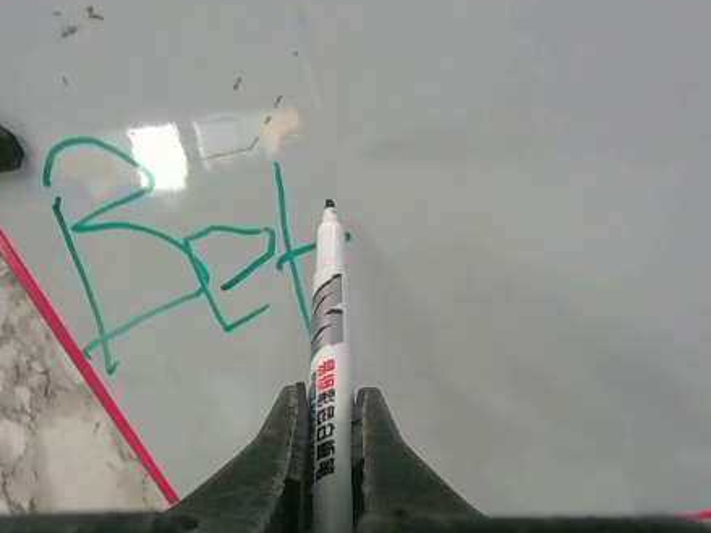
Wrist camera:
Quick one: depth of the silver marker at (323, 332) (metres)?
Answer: 0.152
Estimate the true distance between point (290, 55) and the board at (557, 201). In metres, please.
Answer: 0.102
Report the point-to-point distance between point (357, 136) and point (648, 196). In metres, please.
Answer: 0.102
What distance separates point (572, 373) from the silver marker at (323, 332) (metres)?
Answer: 0.143
